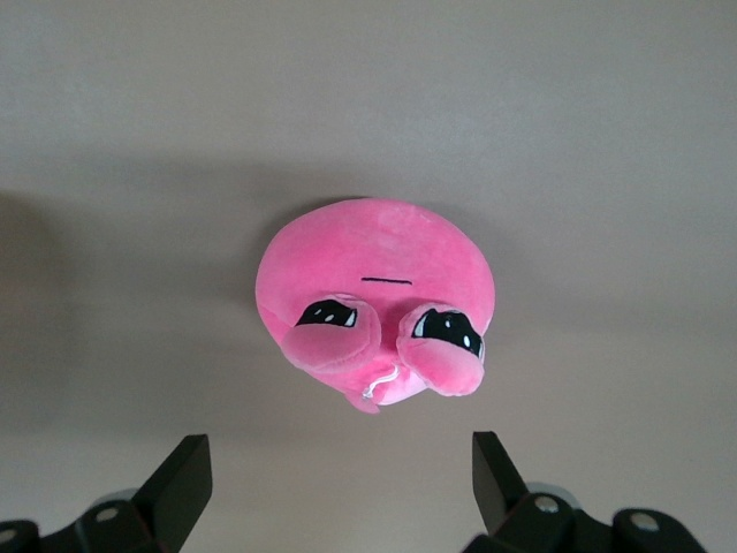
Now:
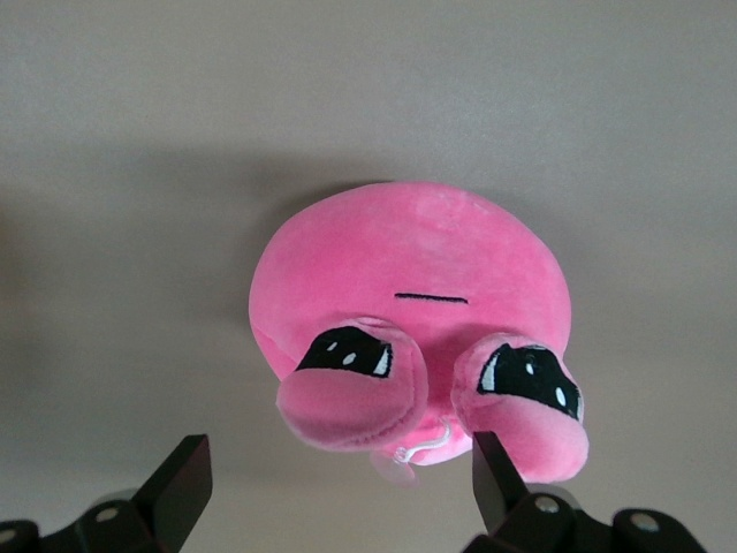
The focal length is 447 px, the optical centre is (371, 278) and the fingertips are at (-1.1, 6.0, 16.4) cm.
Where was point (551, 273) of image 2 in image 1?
[476, 265]
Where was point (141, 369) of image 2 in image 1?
[164, 347]
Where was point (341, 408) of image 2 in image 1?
[323, 344]
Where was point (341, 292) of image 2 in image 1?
[324, 277]
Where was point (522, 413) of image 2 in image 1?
[438, 348]
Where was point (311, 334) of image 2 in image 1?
[303, 306]
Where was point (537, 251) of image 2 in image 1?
[466, 249]
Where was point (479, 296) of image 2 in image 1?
[420, 279]
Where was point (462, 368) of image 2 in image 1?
[403, 323]
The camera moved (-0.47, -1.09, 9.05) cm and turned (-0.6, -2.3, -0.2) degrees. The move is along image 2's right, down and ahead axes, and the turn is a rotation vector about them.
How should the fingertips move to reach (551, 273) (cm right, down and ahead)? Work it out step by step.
In image 1: (476, 265)
Lens distortion: small
Corrected for the turn = (476, 265) rotated by (0.6, 2.3, 0.2) degrees = (495, 261)
Shift in x = 495 - 551 = -56 px
Pixels from centre = 495 - 371 = 124 px
Depth = (focal length * move right - pixels from centre * move ahead) / shift = (447 * (-0.47) - 124 * 9.05) / (-56) = (-210.09 - 1122.2) / (-56) = -1332.29 / (-56) = 23.8 cm
Right of the camera = (x - centre x) * depth / focal length = (551 - 371) * 23.8 / 447 = 9.6 cm
Down from the camera = (y - centre y) * depth / focal length = (273 - 278) * 23.8 / 447 = -0.3 cm
Offset = (right, down, depth) - fingertips = (9.6, -0.3, 23.8) - (-1.1, 6.0, 16.4) = (10.7, -6.3, 7.4) cm
Between the fingers? no
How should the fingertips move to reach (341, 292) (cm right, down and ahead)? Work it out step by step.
In image 1: (324, 277)
Lens distortion: small
Corrected for the turn = (324, 277) rotated by (0.6, 2.3, 0.2) degrees = (342, 272)
Shift in y = 272 - 292 = -20 px
Pixels from centre = 272 - 278 = -6 px
Depth = (focal length * move down - pixels from centre * move ahead) / shift = (447 * (-1.09) - (-6) * 9.05) / (-20) = (-487.23 - (-54.3)) / (-20) = -432.93 / (-20) = 21.6 cm
Right of the camera = (x - centre x) * depth / focal length = (341 - 371) * 21.6 / 447 = -1.4 cm
Down from the camera = (y - centre y) * depth / focal length = (292 - 278) * 21.6 / 447 = 0.7 cm
Offset = (right, down, depth) - fingertips = (-1.4, 0.7, 21.6) - (-1.1, 6.0, 16.4) = (-0.3, -5.3, 5.2) cm
Between the fingers? no
